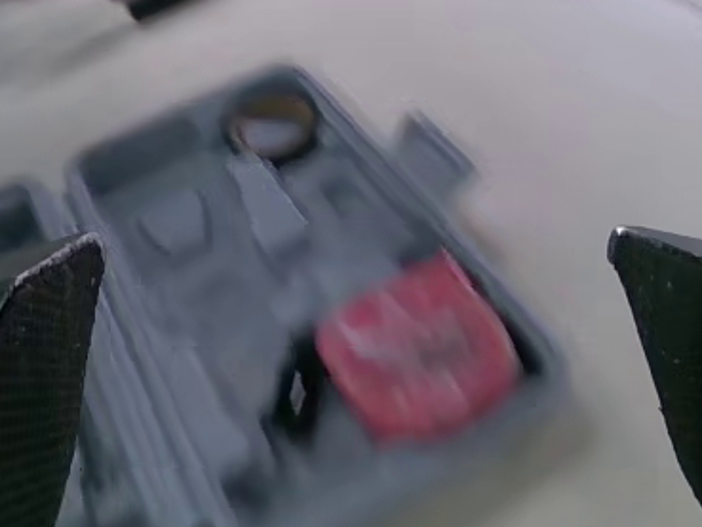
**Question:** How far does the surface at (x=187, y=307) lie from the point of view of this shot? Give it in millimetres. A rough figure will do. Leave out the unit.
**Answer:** 281

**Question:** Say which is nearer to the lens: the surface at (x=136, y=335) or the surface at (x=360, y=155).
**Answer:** surface at (x=136, y=335)

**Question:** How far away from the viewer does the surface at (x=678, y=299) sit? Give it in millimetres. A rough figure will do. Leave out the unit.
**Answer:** 89

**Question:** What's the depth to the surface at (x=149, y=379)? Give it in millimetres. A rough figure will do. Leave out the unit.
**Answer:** 254

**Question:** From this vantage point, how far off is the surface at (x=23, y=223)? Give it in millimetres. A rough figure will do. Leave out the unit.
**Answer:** 310

